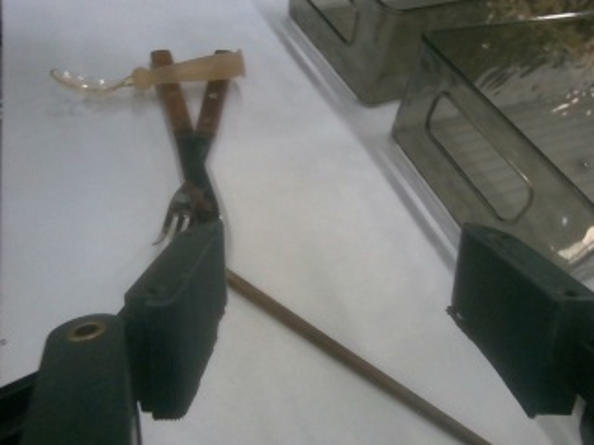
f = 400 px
- the translucent spoon at pixel x=142, y=75 z distance from camera (cm): 28
- lens-to-point x=232, y=419 distance (cm): 17
- nearer of point x=309, y=208 and point x=88, y=301: point x=88, y=301
- spatial distance the translucent spoon at pixel x=142, y=75 to point x=232, y=419 (cm): 23
- dist point x=355, y=117 to point x=271, y=132 (cm): 7
- farther from camera (point x=271, y=132 vs point x=166, y=321): point x=271, y=132
- measured distance point x=88, y=301 to point x=166, y=321 (cm): 16
